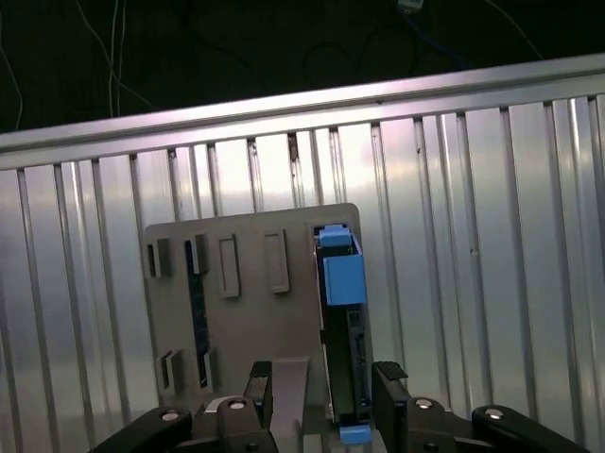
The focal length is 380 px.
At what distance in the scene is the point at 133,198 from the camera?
37.1cm

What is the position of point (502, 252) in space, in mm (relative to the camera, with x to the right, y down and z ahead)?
(190, 19, 350)

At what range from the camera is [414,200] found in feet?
1.16

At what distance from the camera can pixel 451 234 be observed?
1.165 ft

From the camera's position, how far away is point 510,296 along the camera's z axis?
350mm

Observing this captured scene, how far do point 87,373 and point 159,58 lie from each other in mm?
1120

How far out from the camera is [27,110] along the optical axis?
1.25 m

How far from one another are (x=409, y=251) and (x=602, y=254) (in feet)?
0.58

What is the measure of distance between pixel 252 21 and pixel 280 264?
110.2 cm

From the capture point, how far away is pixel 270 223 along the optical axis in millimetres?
353

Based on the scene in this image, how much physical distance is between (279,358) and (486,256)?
21.8cm

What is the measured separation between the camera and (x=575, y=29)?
1.12 meters

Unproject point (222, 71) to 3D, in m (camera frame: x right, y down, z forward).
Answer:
(-0.250, -0.515, 1.193)

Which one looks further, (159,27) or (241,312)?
(159,27)

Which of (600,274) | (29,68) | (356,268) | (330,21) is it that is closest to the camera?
(356,268)

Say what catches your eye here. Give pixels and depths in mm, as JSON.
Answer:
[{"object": "grey fixture", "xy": [246, 322], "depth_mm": 358}, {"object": "disk", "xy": [342, 284], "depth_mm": 200}, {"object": "ribbed metal table", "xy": [472, 236], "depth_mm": 355}]

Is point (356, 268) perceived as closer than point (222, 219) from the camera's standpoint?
Yes

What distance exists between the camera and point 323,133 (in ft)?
1.17
